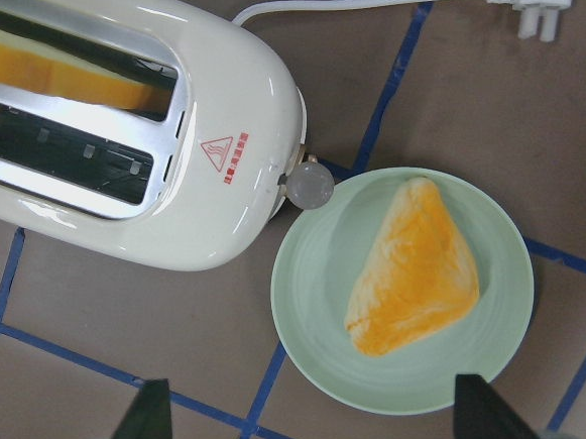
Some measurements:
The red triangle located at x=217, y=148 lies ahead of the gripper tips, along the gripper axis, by 0.068 m.
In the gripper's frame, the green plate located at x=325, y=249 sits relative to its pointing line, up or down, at 0.007 m up.
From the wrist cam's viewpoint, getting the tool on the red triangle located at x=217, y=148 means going up.
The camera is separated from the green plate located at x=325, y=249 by 0.377 m.
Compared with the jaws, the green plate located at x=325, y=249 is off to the right.
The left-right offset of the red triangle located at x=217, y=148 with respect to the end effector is 0.039 m left.
